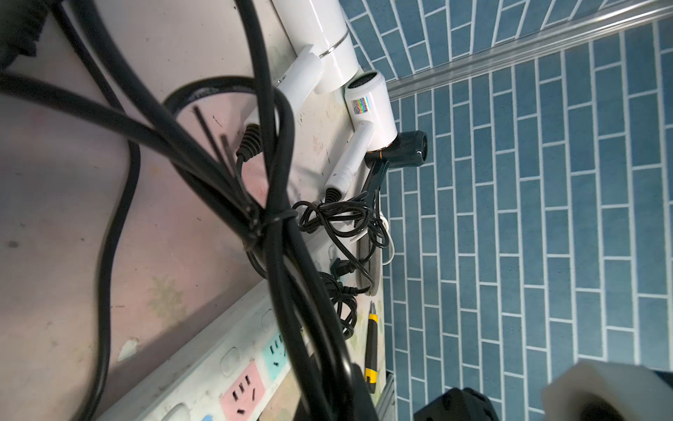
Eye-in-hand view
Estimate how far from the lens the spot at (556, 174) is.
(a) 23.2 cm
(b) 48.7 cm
(b)
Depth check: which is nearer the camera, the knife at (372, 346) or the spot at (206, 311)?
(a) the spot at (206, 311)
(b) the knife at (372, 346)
(a)
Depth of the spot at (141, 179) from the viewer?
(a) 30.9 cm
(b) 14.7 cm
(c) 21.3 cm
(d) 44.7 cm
(b)
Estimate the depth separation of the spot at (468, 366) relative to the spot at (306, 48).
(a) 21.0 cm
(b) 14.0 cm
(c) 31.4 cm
(c)
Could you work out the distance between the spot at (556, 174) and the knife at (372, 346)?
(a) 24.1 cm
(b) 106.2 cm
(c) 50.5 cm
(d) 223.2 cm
(c)
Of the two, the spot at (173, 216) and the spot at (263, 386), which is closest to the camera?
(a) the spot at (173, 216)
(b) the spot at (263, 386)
(a)
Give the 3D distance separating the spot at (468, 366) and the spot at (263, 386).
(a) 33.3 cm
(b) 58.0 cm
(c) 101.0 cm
(b)
